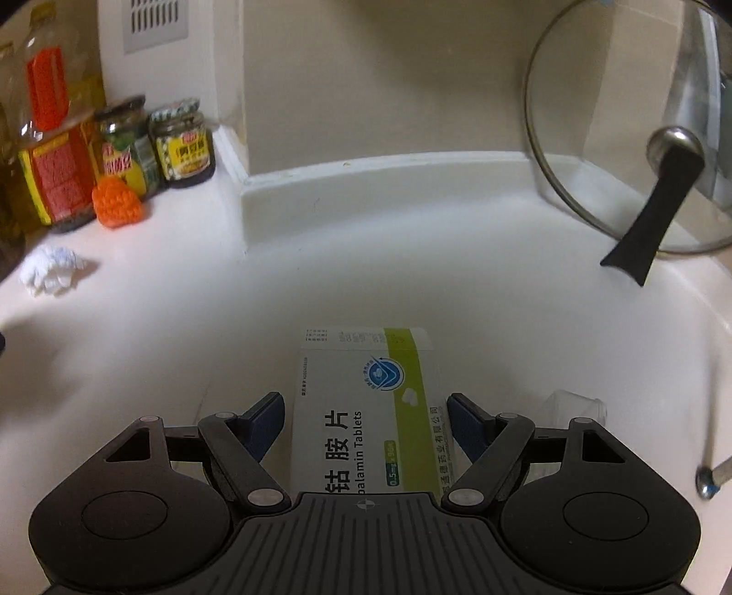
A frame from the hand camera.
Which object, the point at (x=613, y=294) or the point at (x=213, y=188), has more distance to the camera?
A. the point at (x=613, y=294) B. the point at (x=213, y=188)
B.

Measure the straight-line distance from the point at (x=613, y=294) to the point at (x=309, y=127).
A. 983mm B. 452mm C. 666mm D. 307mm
D.

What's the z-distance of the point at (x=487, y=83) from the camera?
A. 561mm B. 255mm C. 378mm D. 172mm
B.

